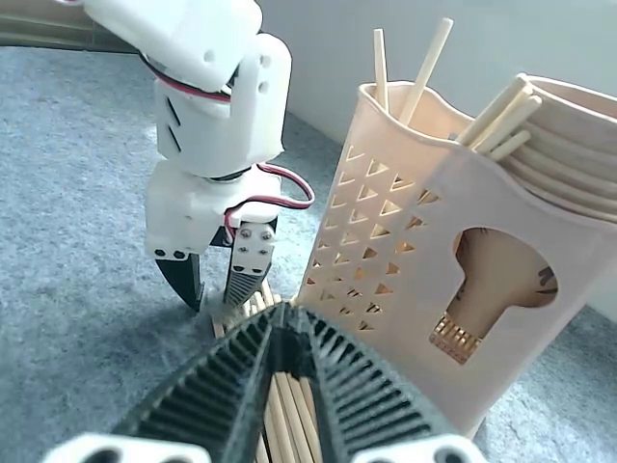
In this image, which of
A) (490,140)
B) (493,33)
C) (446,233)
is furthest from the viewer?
(493,33)

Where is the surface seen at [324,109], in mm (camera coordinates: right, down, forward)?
(6, -173, 613)

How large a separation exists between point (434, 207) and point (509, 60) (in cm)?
31.1

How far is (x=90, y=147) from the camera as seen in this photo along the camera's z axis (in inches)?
15.94

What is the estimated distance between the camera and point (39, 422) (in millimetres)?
199

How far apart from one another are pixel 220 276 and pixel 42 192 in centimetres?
15.3

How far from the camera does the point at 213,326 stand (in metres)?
0.274

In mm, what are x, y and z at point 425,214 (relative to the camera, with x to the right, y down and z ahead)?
(52, -9, 215)

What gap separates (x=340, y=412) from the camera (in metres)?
0.084

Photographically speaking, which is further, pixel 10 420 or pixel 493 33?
pixel 493 33

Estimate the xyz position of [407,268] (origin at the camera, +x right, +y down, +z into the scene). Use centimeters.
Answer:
(4.7, 2.0, 23.2)

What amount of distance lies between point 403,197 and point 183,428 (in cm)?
16.5

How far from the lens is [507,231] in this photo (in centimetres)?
19.2

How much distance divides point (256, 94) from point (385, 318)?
0.475 ft

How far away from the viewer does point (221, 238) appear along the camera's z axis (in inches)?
9.15

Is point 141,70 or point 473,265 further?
point 141,70

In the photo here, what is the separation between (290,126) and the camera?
0.598 metres

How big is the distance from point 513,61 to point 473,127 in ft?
1.001

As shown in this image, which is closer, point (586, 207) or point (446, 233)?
point (586, 207)

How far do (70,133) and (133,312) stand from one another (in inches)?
9.48

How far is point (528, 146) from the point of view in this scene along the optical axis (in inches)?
7.03

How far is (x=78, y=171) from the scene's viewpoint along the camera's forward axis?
1.209 feet

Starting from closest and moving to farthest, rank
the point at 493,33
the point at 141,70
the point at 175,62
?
the point at 175,62 → the point at 493,33 → the point at 141,70
